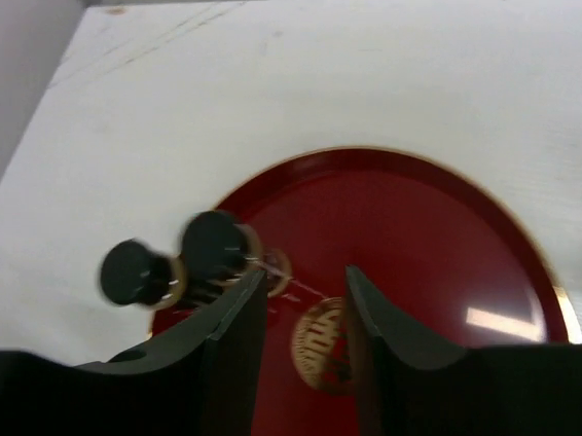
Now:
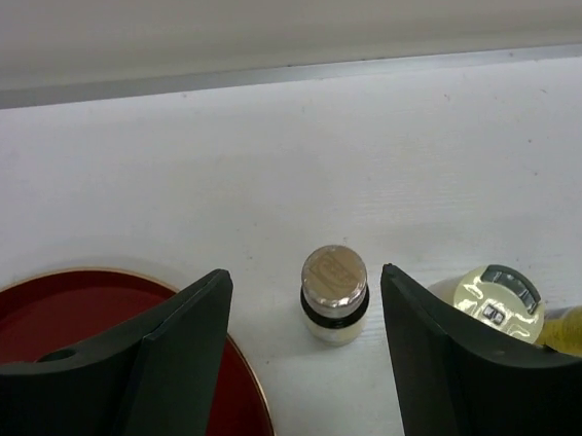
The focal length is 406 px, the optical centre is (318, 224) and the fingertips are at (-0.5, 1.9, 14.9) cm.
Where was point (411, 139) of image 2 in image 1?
out of view
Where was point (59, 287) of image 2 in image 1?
[335, 163]
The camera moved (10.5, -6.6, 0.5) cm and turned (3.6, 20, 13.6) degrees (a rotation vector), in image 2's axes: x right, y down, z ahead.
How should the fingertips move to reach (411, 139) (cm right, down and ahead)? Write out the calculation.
Same point in image 1: out of view, so can't triangulate
Estimated depth ≈ 36.3 cm
Right of the camera = (x - centre x) · depth / focal length = (411 - 318) · 36.3 / 406 = 8.3 cm
Down from the camera = (y - centre y) · depth / focal length = (139 - 224) · 36.3 / 406 = -7.6 cm
Offset = (right, down, depth) - fingertips = (8.3, -7.6, 36.3) - (-0.5, 1.9, 14.9) = (8.8, -9.5, 21.4) cm
Between the fingers? no
